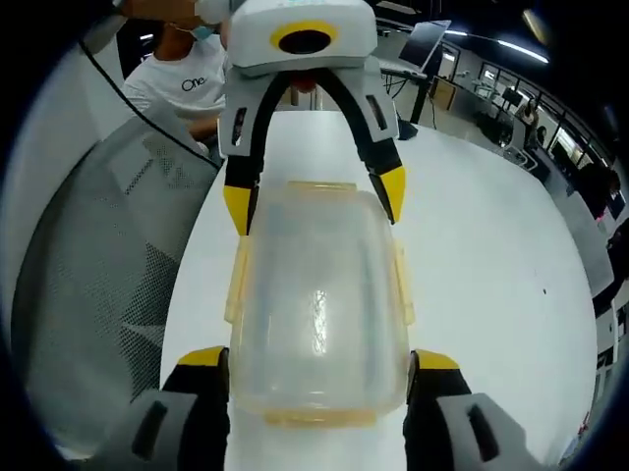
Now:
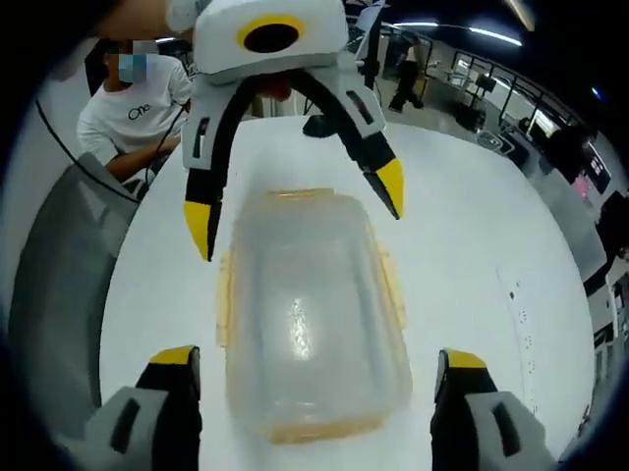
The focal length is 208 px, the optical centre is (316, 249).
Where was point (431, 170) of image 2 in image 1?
[485, 182]
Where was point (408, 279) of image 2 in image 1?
[485, 266]
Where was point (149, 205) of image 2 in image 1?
hidden
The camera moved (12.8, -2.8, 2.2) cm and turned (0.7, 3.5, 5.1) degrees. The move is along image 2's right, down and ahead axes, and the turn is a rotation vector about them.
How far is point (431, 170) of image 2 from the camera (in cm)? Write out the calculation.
Same point in image 1: (485, 182)
Lens distortion: too large to triangulate
Depth ≈ 35.2 cm
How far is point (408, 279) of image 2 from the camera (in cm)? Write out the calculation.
Same point in image 1: (485, 266)
Lens distortion: too large to triangulate
Depth ≈ 22.0 cm
